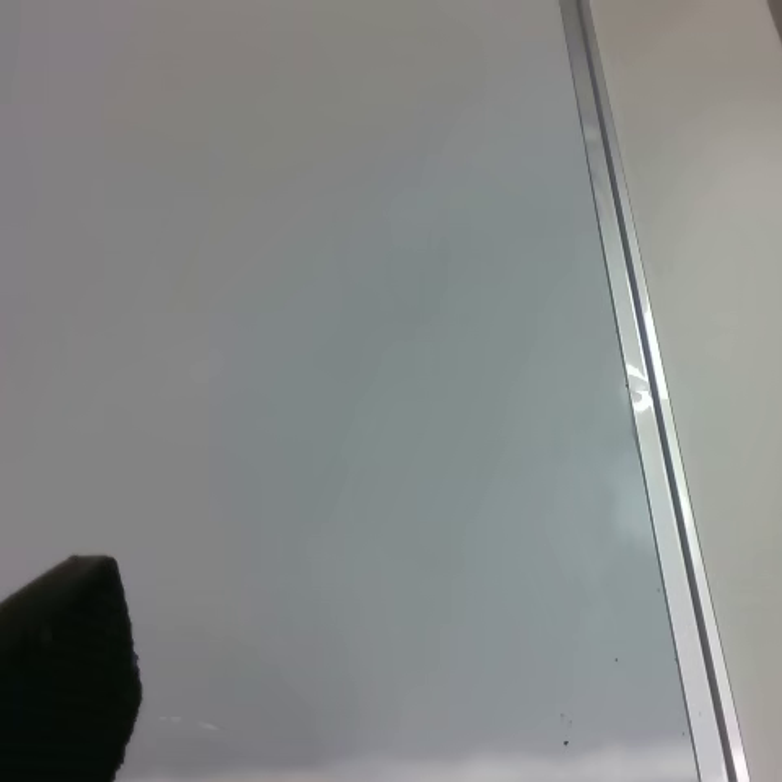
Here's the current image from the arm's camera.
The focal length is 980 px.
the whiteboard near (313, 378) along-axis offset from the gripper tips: 29.5 cm
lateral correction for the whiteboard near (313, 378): Left
